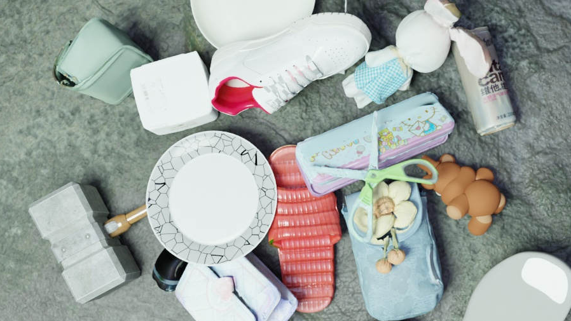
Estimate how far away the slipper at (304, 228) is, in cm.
82.5
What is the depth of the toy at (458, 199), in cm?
80.5
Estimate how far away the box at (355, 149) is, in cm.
79.0
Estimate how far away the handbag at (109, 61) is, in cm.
83.3
